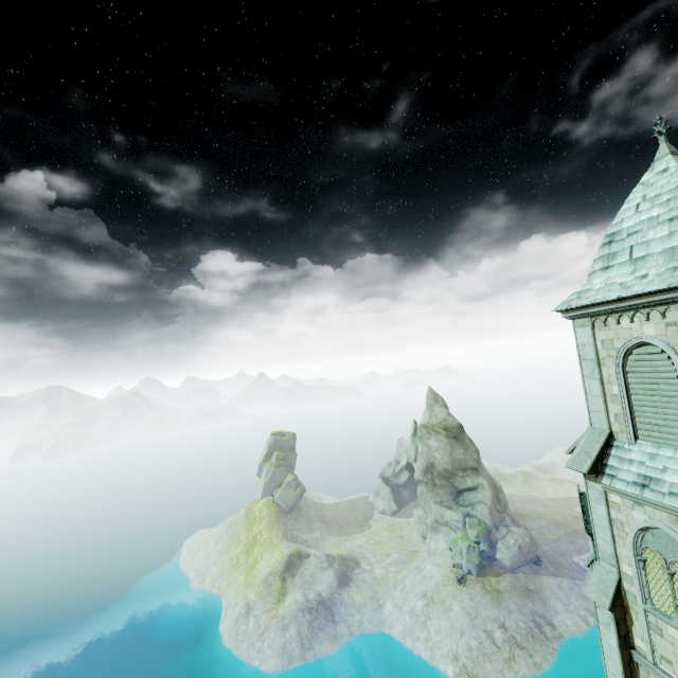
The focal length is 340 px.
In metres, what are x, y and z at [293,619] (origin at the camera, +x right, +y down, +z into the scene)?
(-6.87, 42.77, 51.75)

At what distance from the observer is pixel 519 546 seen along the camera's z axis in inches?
2185

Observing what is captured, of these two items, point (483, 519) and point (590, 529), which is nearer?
point (590, 529)

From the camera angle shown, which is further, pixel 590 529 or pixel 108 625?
pixel 108 625

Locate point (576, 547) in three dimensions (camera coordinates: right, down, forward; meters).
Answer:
(43.72, 38.26, 62.31)

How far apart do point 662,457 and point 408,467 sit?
238 ft

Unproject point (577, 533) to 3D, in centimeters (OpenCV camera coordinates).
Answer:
(4594, 3738, 6519)

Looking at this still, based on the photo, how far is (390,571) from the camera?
62125 mm

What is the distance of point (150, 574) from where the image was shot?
255 ft

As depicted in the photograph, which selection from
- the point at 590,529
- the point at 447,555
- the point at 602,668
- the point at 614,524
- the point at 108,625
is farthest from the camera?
the point at 108,625

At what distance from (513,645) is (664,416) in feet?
172

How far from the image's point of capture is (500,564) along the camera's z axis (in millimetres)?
53875

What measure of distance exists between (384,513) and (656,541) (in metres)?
76.8

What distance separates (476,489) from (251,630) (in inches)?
1732

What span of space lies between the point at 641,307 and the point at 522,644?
182 feet

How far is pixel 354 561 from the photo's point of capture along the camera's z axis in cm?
6444

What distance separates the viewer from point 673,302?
10.5m

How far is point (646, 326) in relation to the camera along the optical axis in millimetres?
11367

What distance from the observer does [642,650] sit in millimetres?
11867

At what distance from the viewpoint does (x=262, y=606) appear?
55031 mm

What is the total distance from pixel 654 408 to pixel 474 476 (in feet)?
196

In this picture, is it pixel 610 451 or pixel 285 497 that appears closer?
pixel 610 451

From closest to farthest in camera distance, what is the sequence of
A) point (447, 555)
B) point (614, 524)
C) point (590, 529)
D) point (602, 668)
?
1. point (614, 524)
2. point (590, 529)
3. point (602, 668)
4. point (447, 555)
